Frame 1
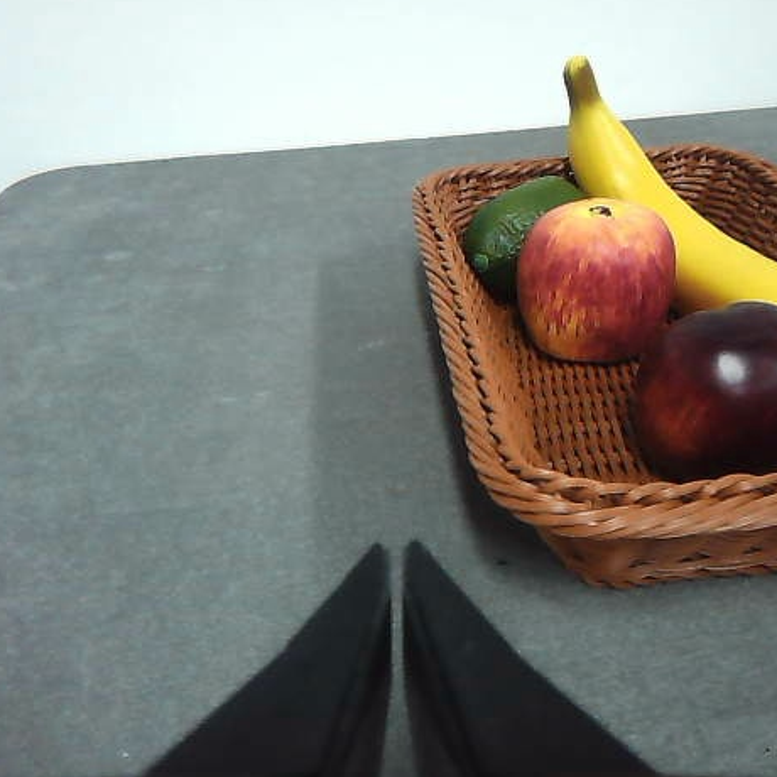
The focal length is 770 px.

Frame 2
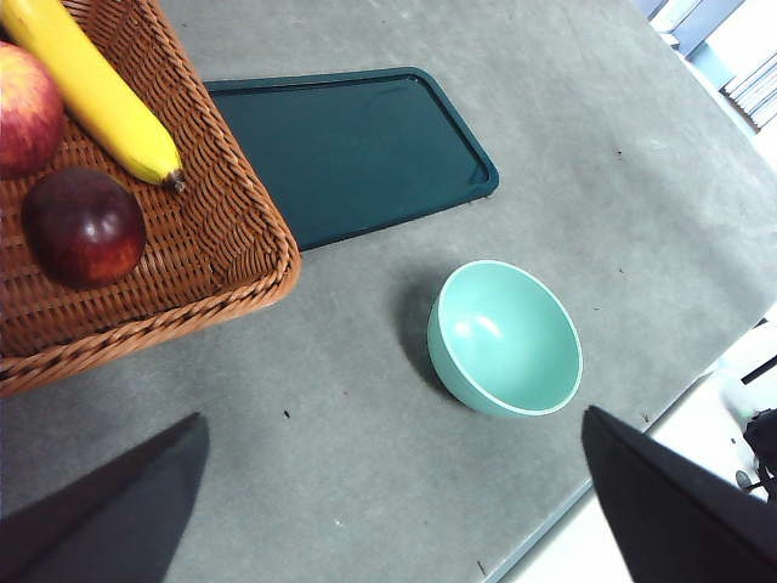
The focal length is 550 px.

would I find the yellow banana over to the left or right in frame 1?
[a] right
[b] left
a
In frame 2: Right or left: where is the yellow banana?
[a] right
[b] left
b
